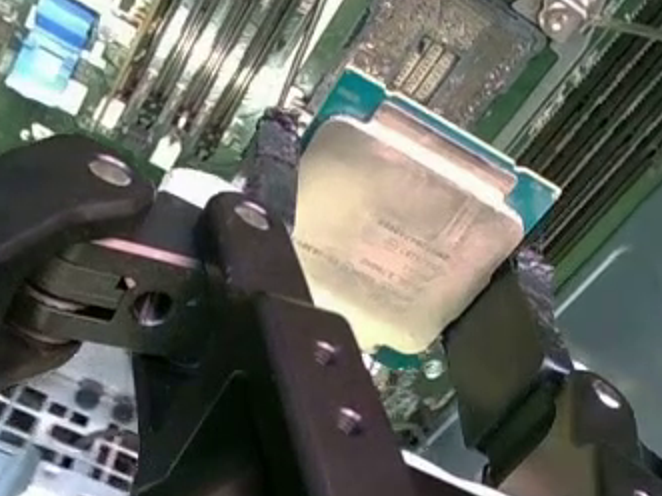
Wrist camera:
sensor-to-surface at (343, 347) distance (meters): 0.088
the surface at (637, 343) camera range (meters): 0.245
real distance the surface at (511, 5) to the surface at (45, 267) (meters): 0.182
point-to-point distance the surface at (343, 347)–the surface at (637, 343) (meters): 0.184
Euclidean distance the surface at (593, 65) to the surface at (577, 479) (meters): 0.181
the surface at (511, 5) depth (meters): 0.237
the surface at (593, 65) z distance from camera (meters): 0.248
